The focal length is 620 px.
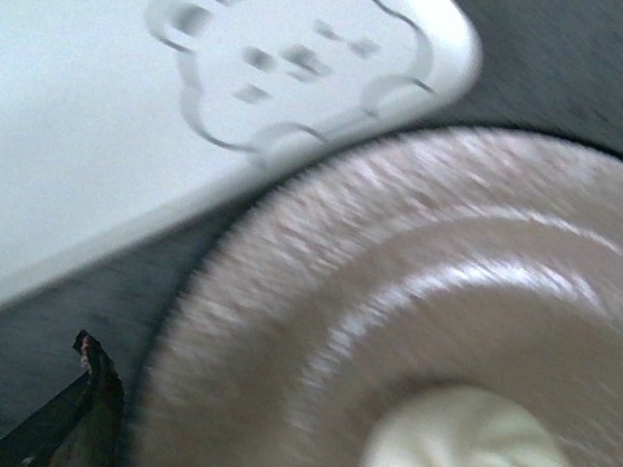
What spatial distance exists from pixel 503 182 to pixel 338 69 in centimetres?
9.7

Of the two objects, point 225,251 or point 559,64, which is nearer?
point 225,251

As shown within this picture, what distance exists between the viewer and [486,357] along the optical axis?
0.202 metres

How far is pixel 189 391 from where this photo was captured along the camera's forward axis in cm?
17.0

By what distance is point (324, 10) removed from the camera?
0.278m

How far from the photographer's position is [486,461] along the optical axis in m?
0.181

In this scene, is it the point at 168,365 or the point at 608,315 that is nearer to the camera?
the point at 168,365

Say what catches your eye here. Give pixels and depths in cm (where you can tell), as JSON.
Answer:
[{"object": "beige plate", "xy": [316, 318], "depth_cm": 19.4}, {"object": "cream tray", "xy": [3, 98]}]

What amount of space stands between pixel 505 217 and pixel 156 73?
0.151m

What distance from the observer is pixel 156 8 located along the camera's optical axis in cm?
27.4

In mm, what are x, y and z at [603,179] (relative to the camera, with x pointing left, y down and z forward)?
(-94, -17, 200)

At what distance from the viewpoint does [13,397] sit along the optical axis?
0.204 m

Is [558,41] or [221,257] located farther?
[558,41]

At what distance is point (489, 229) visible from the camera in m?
0.206

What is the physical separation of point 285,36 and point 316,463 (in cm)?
17.6

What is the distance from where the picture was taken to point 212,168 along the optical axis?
24.0 cm

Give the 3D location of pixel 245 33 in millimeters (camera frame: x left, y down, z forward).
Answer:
(28, -86, 270)

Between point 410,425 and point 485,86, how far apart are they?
148mm
